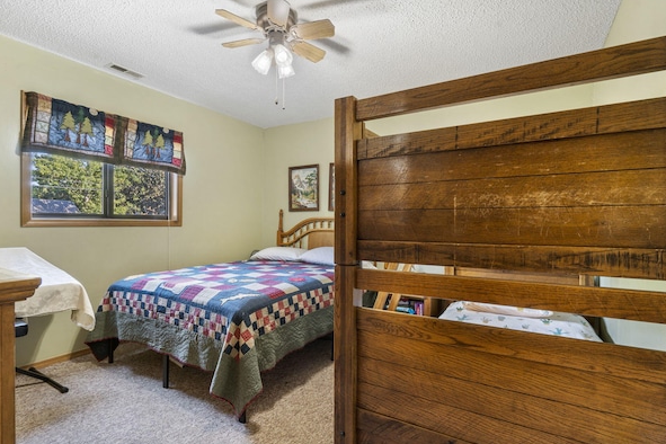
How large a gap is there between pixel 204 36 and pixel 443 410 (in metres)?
2.78

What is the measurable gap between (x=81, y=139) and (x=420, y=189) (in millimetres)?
3030

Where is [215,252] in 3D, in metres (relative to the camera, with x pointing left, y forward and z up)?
(1.47, 4.02, -0.39)

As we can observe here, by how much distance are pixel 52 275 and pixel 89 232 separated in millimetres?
1029

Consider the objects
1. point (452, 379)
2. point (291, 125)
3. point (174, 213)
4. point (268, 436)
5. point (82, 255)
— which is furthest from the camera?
point (291, 125)

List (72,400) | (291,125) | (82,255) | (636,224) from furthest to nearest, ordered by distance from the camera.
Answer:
(291,125) > (82,255) > (72,400) > (636,224)

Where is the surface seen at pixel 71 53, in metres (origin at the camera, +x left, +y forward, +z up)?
(2.17, 2.65, 1.40)

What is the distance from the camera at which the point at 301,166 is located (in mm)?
4422

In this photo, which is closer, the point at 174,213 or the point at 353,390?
the point at 353,390

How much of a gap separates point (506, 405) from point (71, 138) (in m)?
3.45

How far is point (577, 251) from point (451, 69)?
2.53 meters

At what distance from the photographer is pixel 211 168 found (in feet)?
13.0

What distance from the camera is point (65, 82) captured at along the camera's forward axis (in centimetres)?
272

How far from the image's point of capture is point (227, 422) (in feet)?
6.19

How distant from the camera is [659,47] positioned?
80 centimetres

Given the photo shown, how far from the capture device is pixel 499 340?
0.96 m

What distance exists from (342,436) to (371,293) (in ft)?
7.61

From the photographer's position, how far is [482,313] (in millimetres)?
2457

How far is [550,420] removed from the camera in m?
0.91

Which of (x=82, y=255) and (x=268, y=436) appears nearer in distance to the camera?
(x=268, y=436)

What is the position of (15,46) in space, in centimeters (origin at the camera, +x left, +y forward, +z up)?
(244, 245, 135)

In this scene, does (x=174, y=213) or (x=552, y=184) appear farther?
(x=174, y=213)

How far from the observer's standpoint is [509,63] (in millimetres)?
2794
